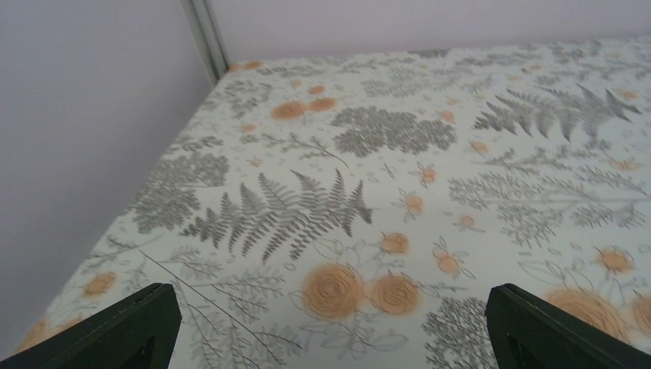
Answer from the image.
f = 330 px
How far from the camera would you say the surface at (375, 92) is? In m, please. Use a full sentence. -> The surface at (375, 92) appears at a camera distance of 0.401 m.
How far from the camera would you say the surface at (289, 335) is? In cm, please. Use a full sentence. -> The surface at (289, 335) lies at roughly 20.1 cm from the camera.
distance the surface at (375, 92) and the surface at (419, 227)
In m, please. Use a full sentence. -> The straight-line distance between the surface at (375, 92) and the surface at (419, 227) is 0.209 m.
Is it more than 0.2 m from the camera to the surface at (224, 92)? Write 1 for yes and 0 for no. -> 1
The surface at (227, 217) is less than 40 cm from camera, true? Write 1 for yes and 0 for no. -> 1
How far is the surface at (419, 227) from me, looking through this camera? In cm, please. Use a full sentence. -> From where the picture was taken, the surface at (419, 227) is about 24.8 cm away.
